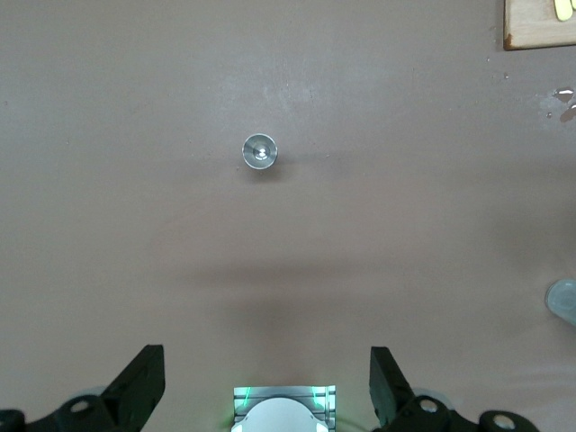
Input: distance the surface at <60, 311> and the surface at <552, 321>
In inches, please.
Output: 36.1
Input: What is the depth value of the surface at <552, 321>? In inches, please.
Output: 25.5
Input: What's the camera's distance to the surface at <40, 121>? In inches, please.
Output: 22.9
Input: Please tell me the depth of the surface at <71, 166> as seen from the camera. In inches, please.
Output: 23.4
